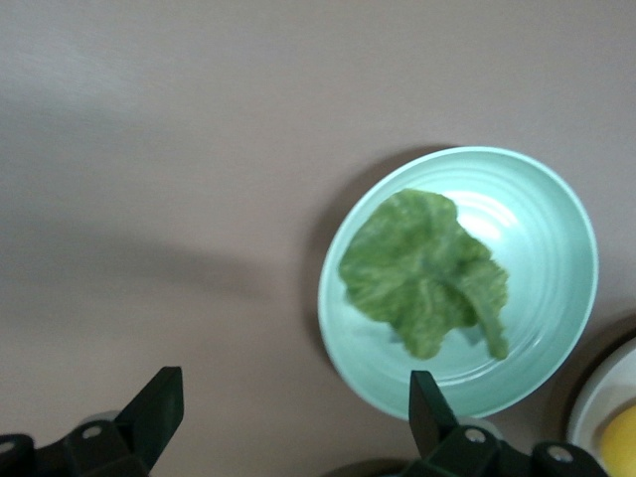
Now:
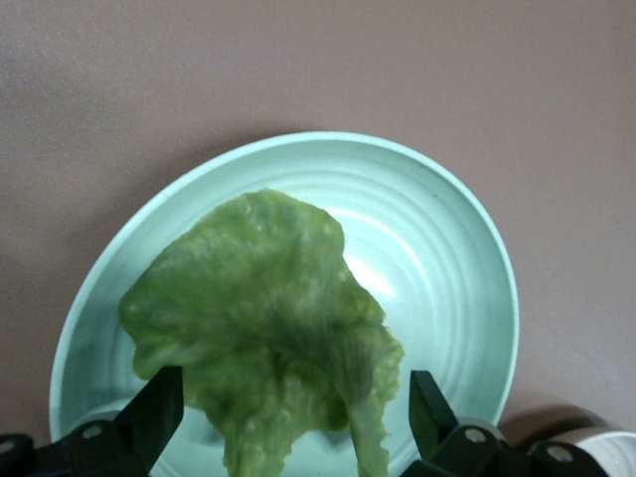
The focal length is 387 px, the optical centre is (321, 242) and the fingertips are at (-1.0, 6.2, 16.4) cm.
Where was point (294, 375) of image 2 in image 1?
[439, 294]
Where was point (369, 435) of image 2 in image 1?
[492, 327]
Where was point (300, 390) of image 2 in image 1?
[444, 302]
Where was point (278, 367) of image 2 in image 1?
[429, 290]
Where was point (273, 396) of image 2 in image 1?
[429, 307]
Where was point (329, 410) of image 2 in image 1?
[464, 314]
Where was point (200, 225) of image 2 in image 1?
[371, 216]
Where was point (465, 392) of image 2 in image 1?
[560, 302]
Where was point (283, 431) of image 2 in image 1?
[438, 327]
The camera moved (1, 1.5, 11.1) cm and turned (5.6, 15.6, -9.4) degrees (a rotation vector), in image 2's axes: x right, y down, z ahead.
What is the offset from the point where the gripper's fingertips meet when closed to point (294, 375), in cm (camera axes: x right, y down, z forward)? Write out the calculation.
In image 1: (439, 294)
Lens distortion: small
Without the rotation = (439, 294) rotated by (-5.6, -15.6, 9.4) degrees = (319, 340)
Disparity in y = 340 - 375 = -35 px
Pixels from centre = 340 - 242 = 98 px
Depth = (focal length · move down - pixels from centre · move ahead) / disparity = (387 · 1.5 - 98 · 11.1) / (-35) = (580.5 - 1087.8) / (-35) = -507.3 / (-35) = 14.5 cm
Right of the camera = (x - centre x) · depth / focal length = (294 - 321) · 14.5 / 387 = -1.0 cm
Down from the camera = (y - centre y) · depth / focal length = (375 - 242) · 14.5 / 387 = 5.0 cm
From the fingertips = (right, down, depth) - fingertips = (-1.0, 5.0, 14.5) - (-1.0, 6.2, 16.4) = (0.0, -1.2, -1.9) cm
Would the fingertips close on that exact spot? maybe
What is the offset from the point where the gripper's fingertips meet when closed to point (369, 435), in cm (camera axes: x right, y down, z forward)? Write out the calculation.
In image 1: (492, 327)
Lens distortion: small
Without the rotation = (492, 327) rotated by (-5.6, -15.6, 9.4) degrees = (362, 377)
Disparity in y = 377 - 435 = -58 px
Pixels from centre = 377 - 242 = 135 px
Depth = (focal length · move down - pixels from centre · move ahead) / disparity = (387 · 1.5 - 135 · 11.1) / (-58) = (580.5 - 1498.5) / (-58) = -918 / (-58) = 15.8 cm
Right of the camera = (x - centre x) · depth / focal length = (369 - 321) · 15.8 / 387 = 2.0 cm
Down from the camera = (y - centre y) · depth / focal length = (435 - 242) · 15.8 / 387 = 7.9 cm
From the fingertips = (right, down, depth) - fingertips = (2.0, 7.9, 15.8) - (-1.0, 6.2, 16.4) = (3.0, 1.7, -0.6) cm
Would the fingertips close on that exact spot? maybe
